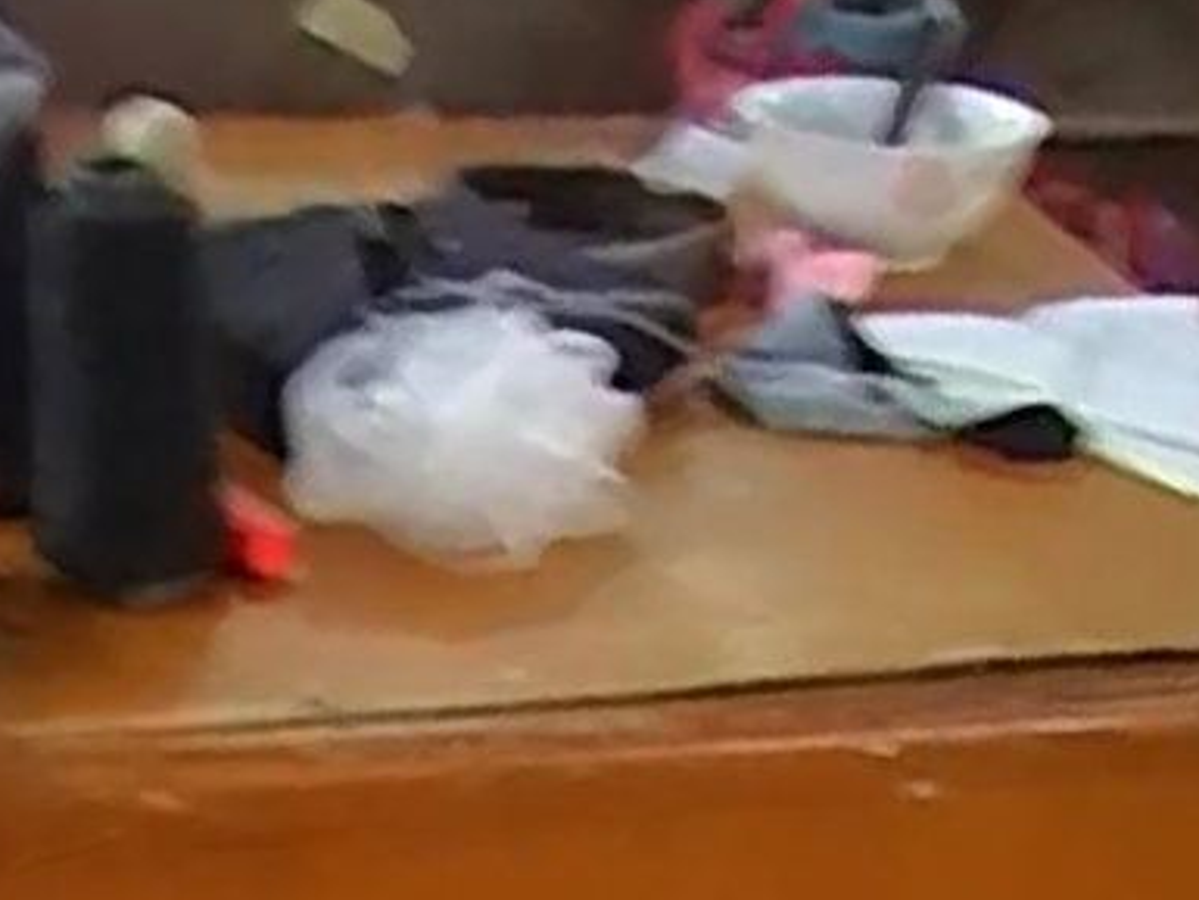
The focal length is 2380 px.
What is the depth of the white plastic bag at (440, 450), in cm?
68.3
